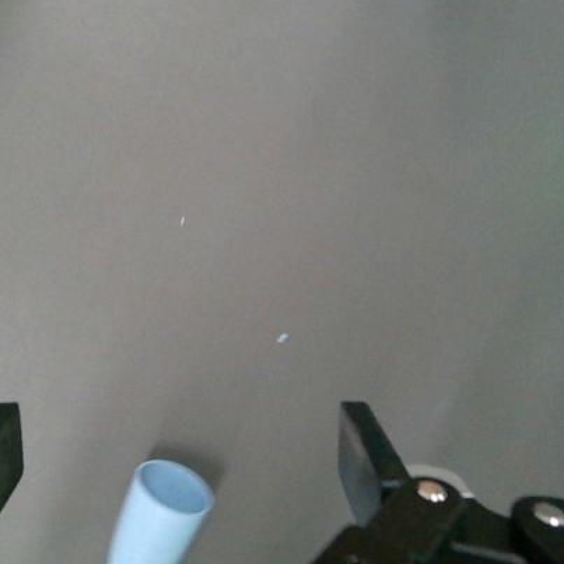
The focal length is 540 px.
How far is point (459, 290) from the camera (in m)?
0.583
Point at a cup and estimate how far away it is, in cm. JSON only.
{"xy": [168, 501], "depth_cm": 53.2}
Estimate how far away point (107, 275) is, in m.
0.545
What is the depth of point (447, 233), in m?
0.578
